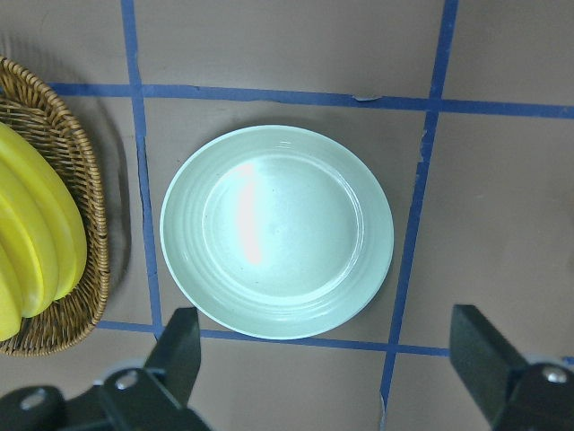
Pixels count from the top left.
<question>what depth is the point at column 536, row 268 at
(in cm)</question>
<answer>The point at column 536, row 268 is at a depth of 37.4 cm.</answer>
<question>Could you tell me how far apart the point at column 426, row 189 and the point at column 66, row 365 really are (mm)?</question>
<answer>Measured in 3D, the distance from the point at column 426, row 189 to the point at column 66, row 365 is 418 mm.</answer>
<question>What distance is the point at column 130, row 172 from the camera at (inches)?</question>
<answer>From the viewpoint of this photo, the point at column 130, row 172 is 14.4 in away.</answer>
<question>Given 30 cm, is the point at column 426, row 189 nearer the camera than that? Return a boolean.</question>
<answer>false</answer>
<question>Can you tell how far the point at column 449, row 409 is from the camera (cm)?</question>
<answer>From the viewpoint of this photo, the point at column 449, row 409 is 44.2 cm away.</answer>
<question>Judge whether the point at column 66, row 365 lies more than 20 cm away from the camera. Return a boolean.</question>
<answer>true</answer>
